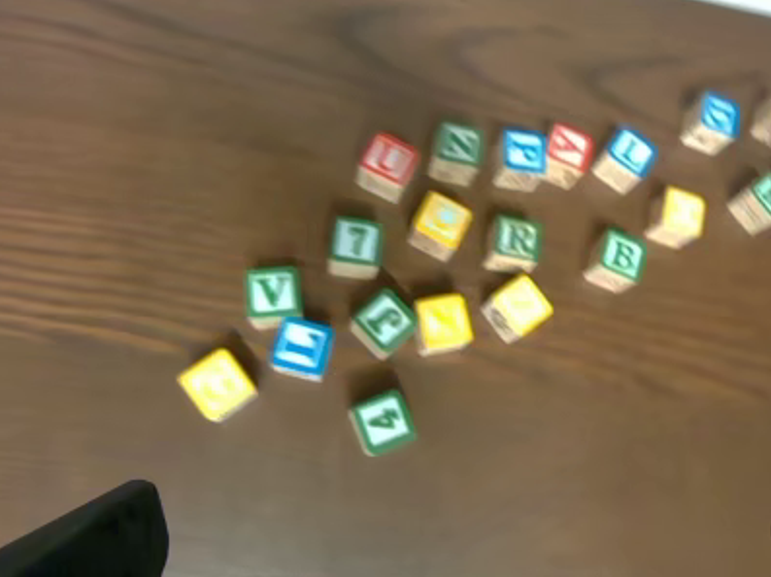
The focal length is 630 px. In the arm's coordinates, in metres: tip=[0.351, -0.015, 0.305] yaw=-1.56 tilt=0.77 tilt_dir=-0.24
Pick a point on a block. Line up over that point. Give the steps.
Block: at (220, 389)
Where the gripper would land: (340, 487)
Gap right in the picture ≈ -0.071 m
Gap up in the picture ≈ 0.053 m
Picture right, in the arm's axes = (cos(yaw), sin(yaw)) = (cos(-1.56), sin(-1.56)) = (0.011, -1.000)
Picture up, in the arm's axes = (-sin(yaw), cos(yaw)) = (1.000, 0.011)
Move = gap right × picture right + gap up × picture up = -0.071 × (0.011, -1.000) + 0.053 × (1.000, 0.011) = (0.052, 0.072) m
New position = tip + move = (0.351, -0.015) + (0.052, 0.072) = (0.403, 0.057) m
Length of the move = √(0.052² + 0.072²) = 0.089 m
Lined up to begin with (within 0.02 m)? 0.089 ≥ 0.02, so no
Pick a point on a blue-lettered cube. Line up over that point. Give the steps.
Blue-lettered cube: at (301, 342)
Where the gripper would land: (340, 487)
Gap right in the picture ≈ -0.029 m
Gap up in the picture ≈ 0.082 m
Picture right, in the arm's axes = (cos(yaw), sin(yaw)) = (cos(-1.56), sin(-1.56)) = (0.011, -1.000)
Picture up, in the arm's axes = (-sin(yaw), cos(yaw)) = (1.000, 0.011)
Move = gap right × picture right + gap up × picture up = -0.029 × (0.011, -1.000) + 0.082 × (1.000, 0.011) = (0.082, 0.030) m
New position = tip + move = (0.351, -0.015) + (0.082, 0.030) = (0.433, 0.015) m
Length of the move = √(0.082² + 0.030²) = 0.087 m
Lined up to begin with (within 0.02 m)? 0.087 ≥ 0.02, so no
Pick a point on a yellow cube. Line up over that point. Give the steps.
Yellow cube: at (445, 331)
Where the gripper would land: (340, 487)
Gap right in the picture ≈ 0.057 m
Gap up in the picture ≈ 0.094 m
Picture right, in the arm's axes = (cos(yaw), sin(yaw)) = (cos(-1.56), sin(-1.56)) = (0.011, -1.000)
Picture up, in the arm's axes = (-sin(yaw), cos(yaw)) = (1.000, 0.011)
Move = gap right × picture right + gap up × picture up = 0.057 × (0.011, -1.000) + 0.094 × (1.000, 0.011) = (0.095, -0.056) m
New position = tip + move = (0.351, -0.015) + (0.095, -0.056) = (0.446, -0.071) m
Length of the move = √(0.095² + (-0.056)²) = 0.110 m
Lined up to begin with (within 0.02 m)? 0.110 ≥ 0.02, so no
